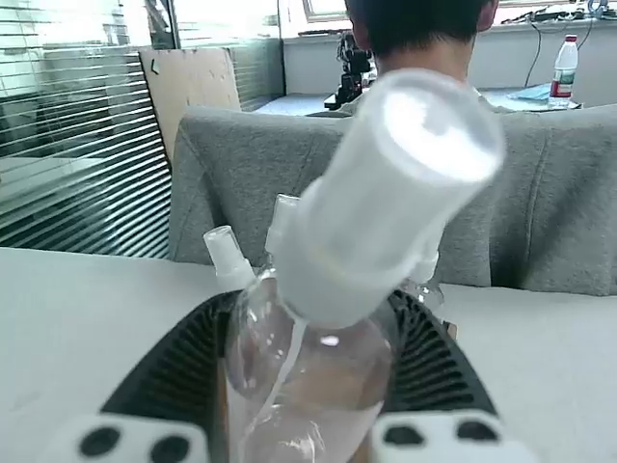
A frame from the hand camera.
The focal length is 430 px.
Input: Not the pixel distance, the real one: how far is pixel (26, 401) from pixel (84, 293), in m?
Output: 0.172
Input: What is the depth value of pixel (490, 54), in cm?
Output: 187.1
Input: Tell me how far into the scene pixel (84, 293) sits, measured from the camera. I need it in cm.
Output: 50.5
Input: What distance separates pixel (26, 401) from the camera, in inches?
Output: 13.8
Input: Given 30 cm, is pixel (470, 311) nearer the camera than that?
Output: nope
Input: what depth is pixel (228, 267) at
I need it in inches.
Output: 10.0
